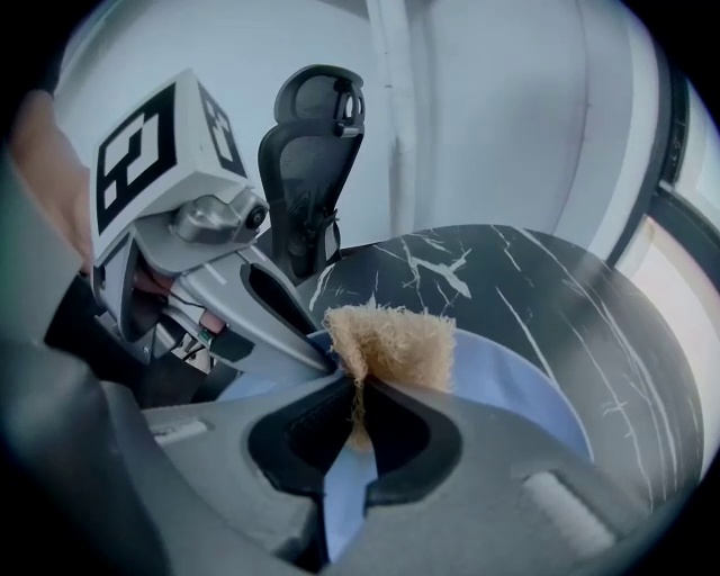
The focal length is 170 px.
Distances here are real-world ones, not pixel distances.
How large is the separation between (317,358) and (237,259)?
0.080 m

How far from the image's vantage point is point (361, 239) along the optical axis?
1.018m

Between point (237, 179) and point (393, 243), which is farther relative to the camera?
point (393, 243)

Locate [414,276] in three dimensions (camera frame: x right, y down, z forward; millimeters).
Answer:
(61, -15, 192)

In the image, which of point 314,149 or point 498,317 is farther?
point 314,149

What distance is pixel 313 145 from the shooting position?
1.182ft

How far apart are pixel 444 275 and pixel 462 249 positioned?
68mm

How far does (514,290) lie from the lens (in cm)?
15.4

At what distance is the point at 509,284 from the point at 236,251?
262mm

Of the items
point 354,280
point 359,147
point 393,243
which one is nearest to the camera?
point 354,280

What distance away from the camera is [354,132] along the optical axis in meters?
0.395

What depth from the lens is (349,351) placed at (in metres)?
0.107

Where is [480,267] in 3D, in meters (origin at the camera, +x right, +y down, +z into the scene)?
(0.149, -0.027, 0.187)

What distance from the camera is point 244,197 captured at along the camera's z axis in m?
0.085

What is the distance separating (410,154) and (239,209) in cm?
74.8

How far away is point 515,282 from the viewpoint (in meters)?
0.161

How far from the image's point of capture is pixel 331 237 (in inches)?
28.50

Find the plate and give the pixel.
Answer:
(513, 383)
